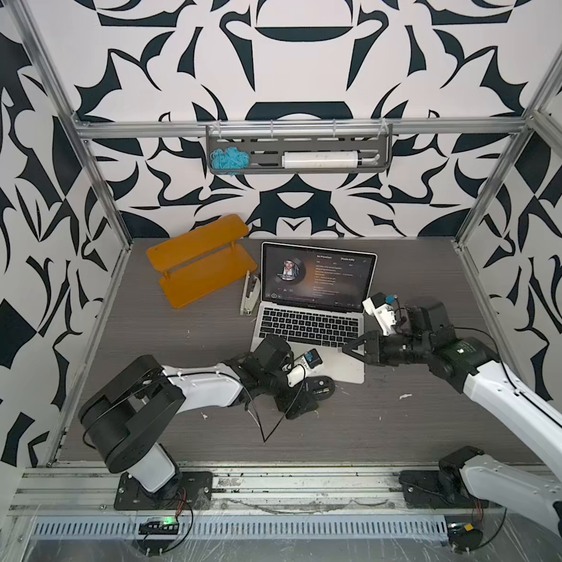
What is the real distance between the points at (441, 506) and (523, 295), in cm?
59.1
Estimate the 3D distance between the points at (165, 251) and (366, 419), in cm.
69.5
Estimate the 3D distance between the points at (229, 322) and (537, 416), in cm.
73.7
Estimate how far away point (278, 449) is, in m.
0.81
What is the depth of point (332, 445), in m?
0.81
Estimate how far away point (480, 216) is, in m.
1.16
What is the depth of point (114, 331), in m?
1.00
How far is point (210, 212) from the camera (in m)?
1.16
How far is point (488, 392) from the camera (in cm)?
51.5
